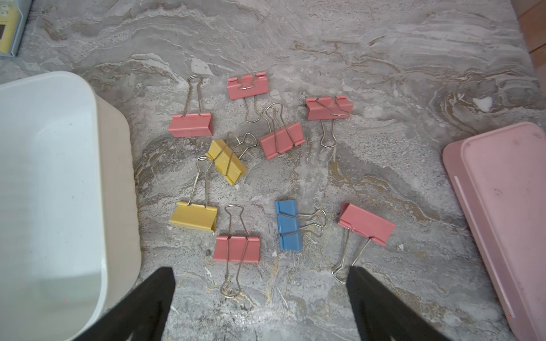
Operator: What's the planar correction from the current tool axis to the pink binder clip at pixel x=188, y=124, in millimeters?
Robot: 92 millimeters left, 27 millimeters up.
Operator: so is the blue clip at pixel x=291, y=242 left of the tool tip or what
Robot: No.
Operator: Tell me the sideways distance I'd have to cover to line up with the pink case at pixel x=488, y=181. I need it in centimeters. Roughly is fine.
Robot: 23 centimeters right.
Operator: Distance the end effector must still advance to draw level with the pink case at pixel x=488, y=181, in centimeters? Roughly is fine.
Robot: 11 centimeters.
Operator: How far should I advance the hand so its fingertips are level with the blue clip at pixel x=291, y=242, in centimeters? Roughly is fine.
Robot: 9 centimeters.
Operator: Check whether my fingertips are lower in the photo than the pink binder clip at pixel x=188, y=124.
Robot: Yes.
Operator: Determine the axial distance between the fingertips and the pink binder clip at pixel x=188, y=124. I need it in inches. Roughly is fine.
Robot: 7 inches.
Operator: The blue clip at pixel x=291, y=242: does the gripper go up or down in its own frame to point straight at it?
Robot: Down.
